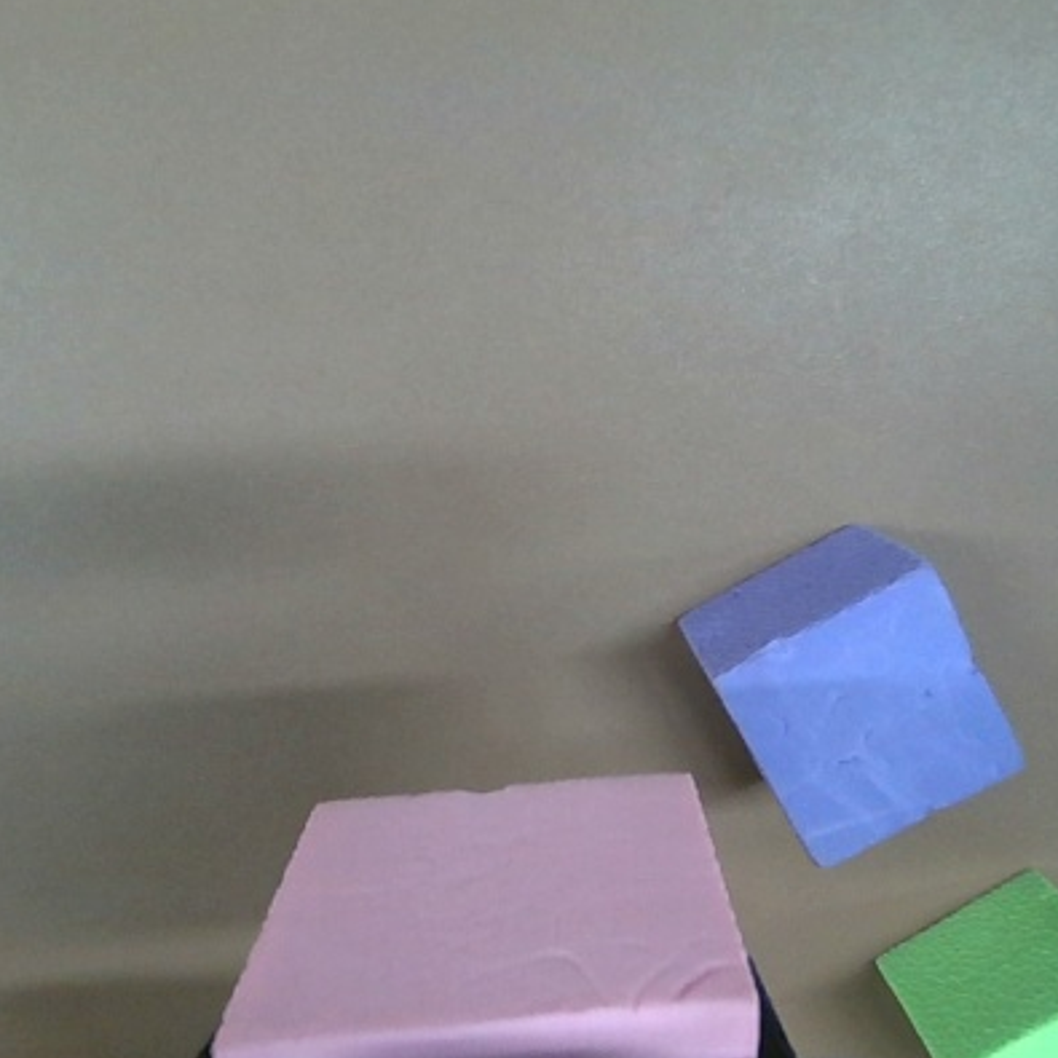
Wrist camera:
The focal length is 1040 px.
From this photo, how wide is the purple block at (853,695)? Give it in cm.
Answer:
The purple block at (853,695): about 5.9 centimeters.
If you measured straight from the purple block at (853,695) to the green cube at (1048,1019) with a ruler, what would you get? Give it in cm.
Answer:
That's roughly 11.1 centimeters.
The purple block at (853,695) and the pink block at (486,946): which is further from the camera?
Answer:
The farther one is the purple block.
